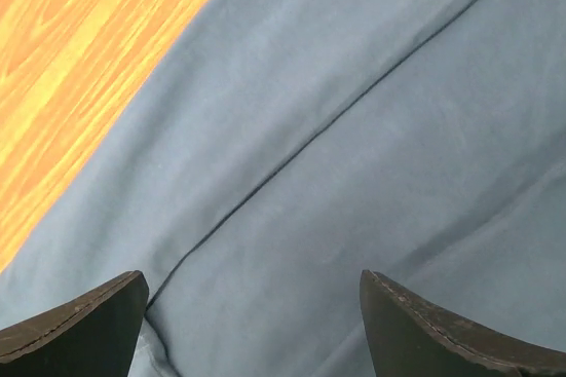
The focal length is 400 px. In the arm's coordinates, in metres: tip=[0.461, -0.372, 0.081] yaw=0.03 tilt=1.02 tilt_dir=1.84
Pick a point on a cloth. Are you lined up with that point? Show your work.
Cloth: pixel (325, 132)
Spot straight below the gripper: (297, 275)
Gap right in the picture ≈ 0.017 m
Gap up in the picture ≈ 0.072 m
Picture right, in the arm's axes = (cos(yaw), sin(yaw)) = (cos(0.03), sin(0.03)) = (1.000, 0.030)
Picture up, in the arm's axes = (-sin(yaw), cos(yaw)) = (-0.030, 1.000)
Move = gap right × picture right + gap up × picture up = 0.017 × (1.000, 0.030) + 0.072 × (-0.030, 1.000) = (0.015, 0.073) m
Goal = tip + move = (0.461, -0.372) + (0.015, 0.073) = (0.476, -0.299) m
Distance to move = √(0.015² + 0.073²) = 0.075 m
Lined up (within 0.02 m)? 0.075 ≥ 0.02, so no
